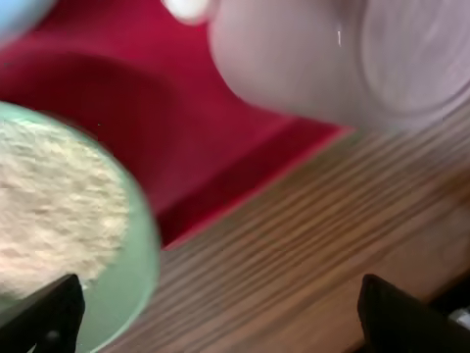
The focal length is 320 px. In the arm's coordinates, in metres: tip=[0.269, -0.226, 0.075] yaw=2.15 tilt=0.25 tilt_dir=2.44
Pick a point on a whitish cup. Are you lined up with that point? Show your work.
Whitish cup: pixel (371, 59)
Spot straight below the gripper: (184, 179)
Error right in the picture ≈ 0.040 m
Error up in the picture ≈ 0.066 m
Picture right, in the arm's axes = (cos(yaw), sin(yaw)) = (cos(2.15), sin(2.15)) = (-0.547, 0.837)
Picture up, in the arm's axes = (-sin(yaw), cos(yaw)) = (-0.837, -0.547)
Move = error right × picture right + error up × picture up = 0.040 × (-0.547, 0.837) + 0.066 × (-0.837, -0.547) = (-0.077, -0.003) m
New position = tip + move = (0.269, -0.226) + (-0.077, -0.003) = (0.192, -0.229) m
Distance to move = √((-0.077)² + (-0.003)²) = 0.077 m
Lined up (within 0.02 m)? 0.077 ≥ 0.02, so no
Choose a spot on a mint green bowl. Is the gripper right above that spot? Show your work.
Mint green bowl: pixel (8, 226)
Spot straight below the gripper: (184, 179)
Error right in the picture ≈ -0.084 m
Error up in the picture ≈ -0.010 m
Picture right, in the arm's axes = (cos(yaw), sin(yaw)) = (cos(2.15), sin(2.15)) = (-0.547, 0.837)
Picture up, in the arm's axes = (-sin(yaw), cos(yaw)) = (-0.837, -0.547)
Move = error right × picture right + error up × picture up = -0.084 × (-0.547, 0.837) + (-0.010) × (-0.837, -0.547) = (0.054, -0.065) m
New position = tip + move = (0.269, -0.226) + (0.054, -0.065) = (0.323, -0.291) m
Distance to move = √(0.054² + (-0.065)²) = 0.085 m
Lined up (within 0.02 m)? 0.085 ≥ 0.02, so no
